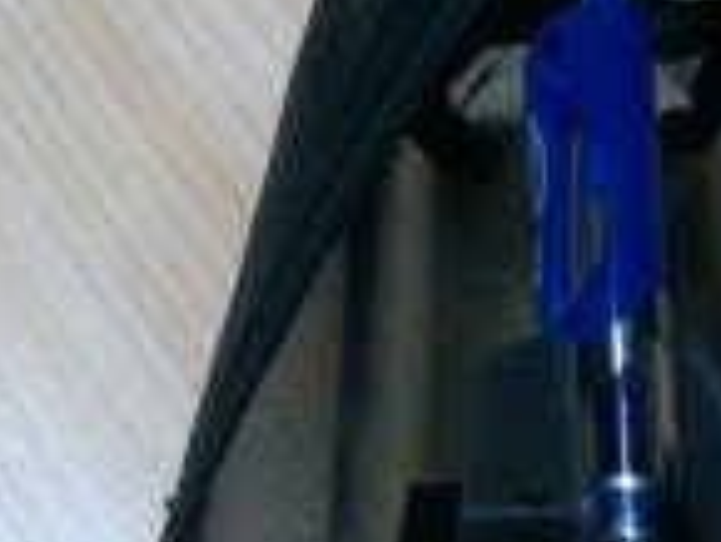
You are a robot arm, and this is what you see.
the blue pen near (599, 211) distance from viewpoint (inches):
4.7
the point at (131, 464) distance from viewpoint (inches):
7.3
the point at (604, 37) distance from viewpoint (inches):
5.3
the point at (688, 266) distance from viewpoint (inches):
7.3
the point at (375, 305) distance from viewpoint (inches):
7.4
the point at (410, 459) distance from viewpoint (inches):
6.9
